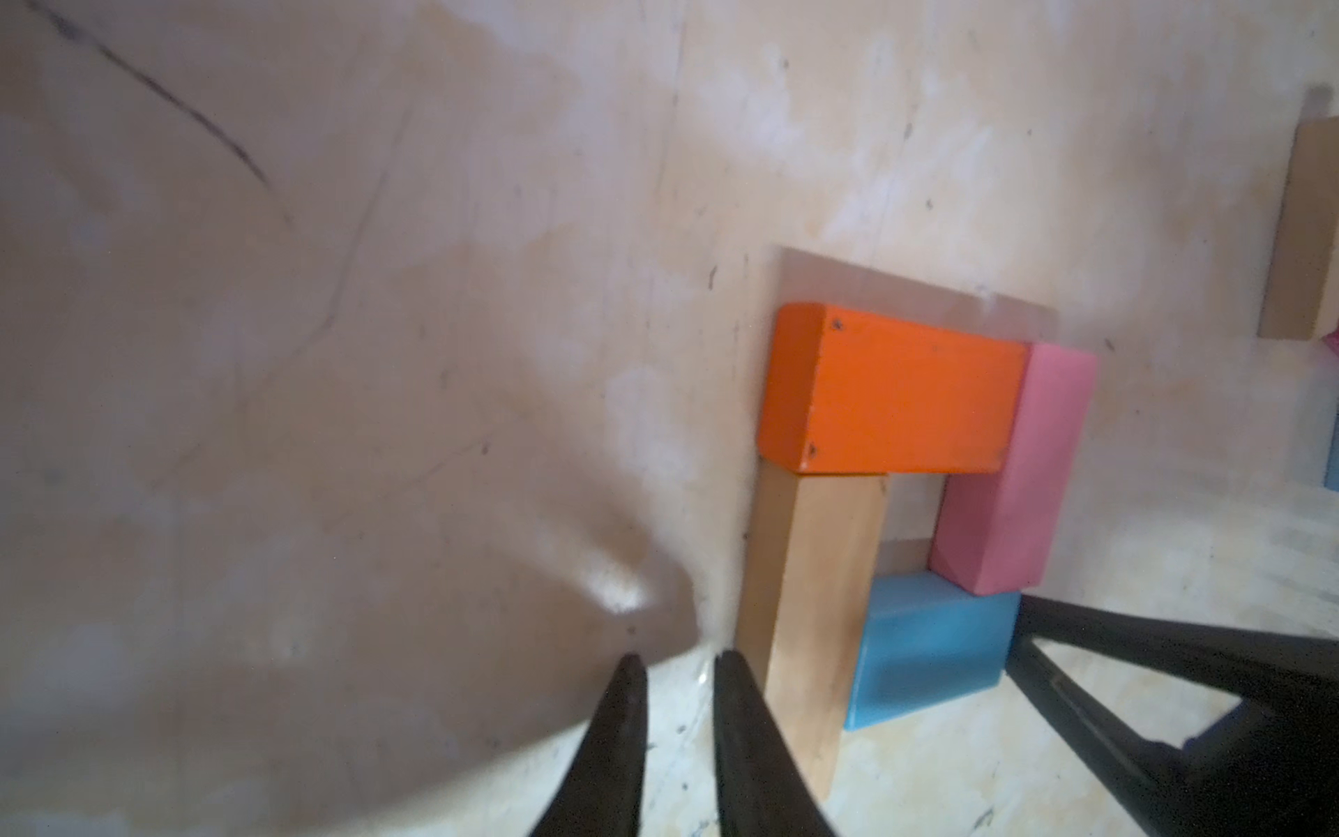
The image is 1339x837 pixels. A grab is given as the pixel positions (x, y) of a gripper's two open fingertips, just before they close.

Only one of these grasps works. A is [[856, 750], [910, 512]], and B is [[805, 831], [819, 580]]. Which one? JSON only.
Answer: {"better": "A", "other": "finger_hits_object"}

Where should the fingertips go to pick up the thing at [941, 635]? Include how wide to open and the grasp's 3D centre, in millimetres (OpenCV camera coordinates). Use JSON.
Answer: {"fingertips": [[881, 748], [902, 499]], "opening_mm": 70, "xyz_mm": [57, 54, 124]}

